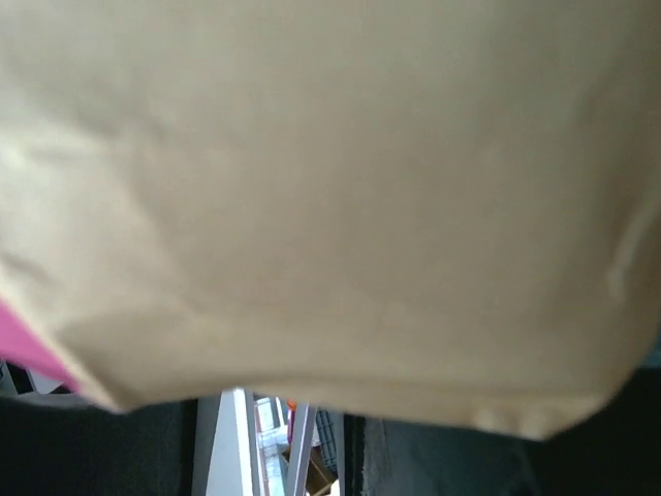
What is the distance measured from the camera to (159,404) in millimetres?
59

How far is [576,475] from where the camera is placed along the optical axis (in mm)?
30

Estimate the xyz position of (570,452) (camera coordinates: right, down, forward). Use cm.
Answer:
(1.6, 1.4, 3.1)

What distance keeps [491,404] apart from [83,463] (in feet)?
0.13

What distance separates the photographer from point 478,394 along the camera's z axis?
0.110 feet

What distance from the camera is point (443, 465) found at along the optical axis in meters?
0.04

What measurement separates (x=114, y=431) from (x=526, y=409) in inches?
1.58

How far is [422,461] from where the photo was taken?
45 millimetres

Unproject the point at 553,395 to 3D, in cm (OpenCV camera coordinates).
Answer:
(1.7, 1.1, 3.4)

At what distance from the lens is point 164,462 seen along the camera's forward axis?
0.06 m

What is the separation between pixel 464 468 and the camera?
0.115 feet

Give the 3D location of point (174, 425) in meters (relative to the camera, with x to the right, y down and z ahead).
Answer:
(-0.024, 0.027, 0.067)

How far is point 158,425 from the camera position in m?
0.06

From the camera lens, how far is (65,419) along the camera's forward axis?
0.134 ft
